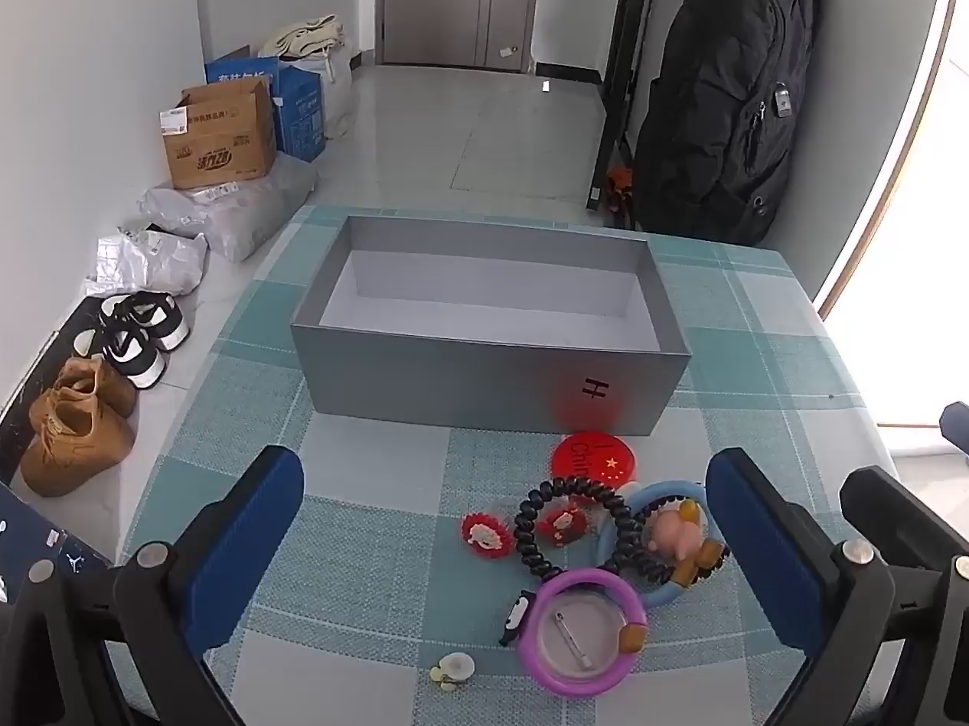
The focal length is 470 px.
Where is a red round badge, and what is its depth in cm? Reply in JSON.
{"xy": [595, 455], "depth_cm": 22.2}
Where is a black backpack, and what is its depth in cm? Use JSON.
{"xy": [725, 105], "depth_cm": 45.4}
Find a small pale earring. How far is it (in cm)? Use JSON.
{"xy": [451, 669], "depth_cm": 13.9}
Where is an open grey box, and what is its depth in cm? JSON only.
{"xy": [496, 381], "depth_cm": 21.0}
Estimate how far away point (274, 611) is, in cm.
15.2
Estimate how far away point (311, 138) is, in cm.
127.9
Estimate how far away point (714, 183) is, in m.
0.518
